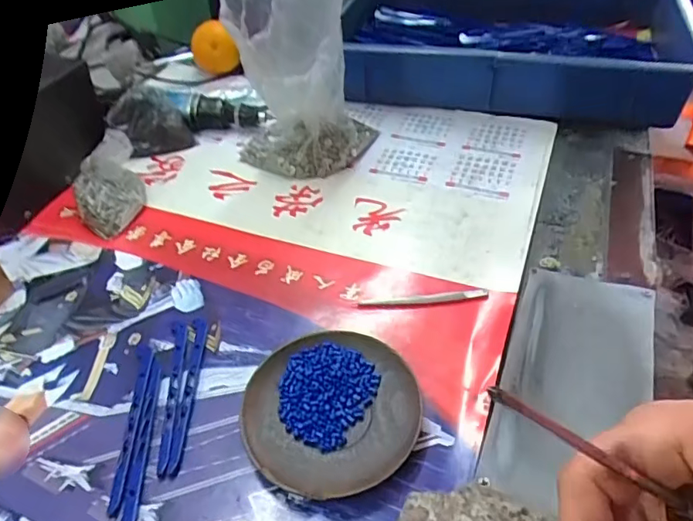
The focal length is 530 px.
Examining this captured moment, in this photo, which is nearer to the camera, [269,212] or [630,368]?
[630,368]

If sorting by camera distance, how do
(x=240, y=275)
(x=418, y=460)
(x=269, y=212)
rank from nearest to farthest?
1. (x=418, y=460)
2. (x=240, y=275)
3. (x=269, y=212)

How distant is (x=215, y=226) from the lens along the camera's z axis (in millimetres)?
512

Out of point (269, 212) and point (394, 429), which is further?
point (269, 212)

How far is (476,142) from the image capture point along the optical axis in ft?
1.935

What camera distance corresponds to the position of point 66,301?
17.67 inches

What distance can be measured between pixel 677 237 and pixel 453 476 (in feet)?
4.571

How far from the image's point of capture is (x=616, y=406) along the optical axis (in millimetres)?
346

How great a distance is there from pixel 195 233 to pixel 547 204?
1.092ft

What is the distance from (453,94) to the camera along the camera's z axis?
0.645 metres

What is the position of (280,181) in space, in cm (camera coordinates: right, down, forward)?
(-6.9, -8.2, 55.3)

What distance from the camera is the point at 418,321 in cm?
41.6

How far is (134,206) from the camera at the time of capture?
0.524 meters

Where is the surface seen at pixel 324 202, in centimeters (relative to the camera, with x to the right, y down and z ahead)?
(-2.1, -5.8, 52.9)

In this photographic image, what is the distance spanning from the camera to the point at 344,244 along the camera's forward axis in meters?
0.483

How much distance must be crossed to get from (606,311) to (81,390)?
38.8 centimetres

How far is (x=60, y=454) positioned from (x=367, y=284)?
24.7cm

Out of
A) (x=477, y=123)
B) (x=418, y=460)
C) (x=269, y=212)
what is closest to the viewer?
(x=418, y=460)

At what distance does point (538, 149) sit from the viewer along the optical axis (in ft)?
1.864

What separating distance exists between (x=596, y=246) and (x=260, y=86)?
0.343m

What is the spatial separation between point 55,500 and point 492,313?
12.59 inches

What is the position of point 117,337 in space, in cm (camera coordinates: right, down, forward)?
(-17.9, 6.0, 41.9)

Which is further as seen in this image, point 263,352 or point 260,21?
point 260,21
